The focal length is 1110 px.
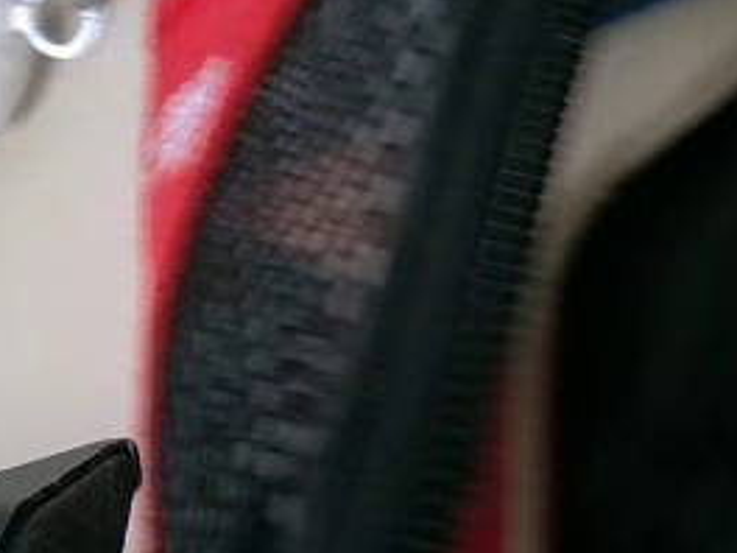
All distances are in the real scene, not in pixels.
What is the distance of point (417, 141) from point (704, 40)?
4.2cm

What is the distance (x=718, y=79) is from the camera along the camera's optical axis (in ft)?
0.384

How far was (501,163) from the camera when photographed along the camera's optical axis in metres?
0.090

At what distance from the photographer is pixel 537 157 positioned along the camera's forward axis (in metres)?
0.091

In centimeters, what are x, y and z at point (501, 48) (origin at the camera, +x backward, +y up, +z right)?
(-9.1, 1.8, 1.1)

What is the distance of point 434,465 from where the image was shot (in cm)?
8.8

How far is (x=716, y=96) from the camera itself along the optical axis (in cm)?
11.8

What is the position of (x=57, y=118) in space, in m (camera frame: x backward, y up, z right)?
(-0.299, 0.042, -0.083)

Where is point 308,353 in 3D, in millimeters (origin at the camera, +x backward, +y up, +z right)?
(-98, -7, -5)

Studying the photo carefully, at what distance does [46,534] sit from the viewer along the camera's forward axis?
0.256ft

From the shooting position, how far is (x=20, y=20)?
11.62 inches

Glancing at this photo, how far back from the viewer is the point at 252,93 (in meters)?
0.125

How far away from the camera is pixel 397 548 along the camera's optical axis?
0.285 feet
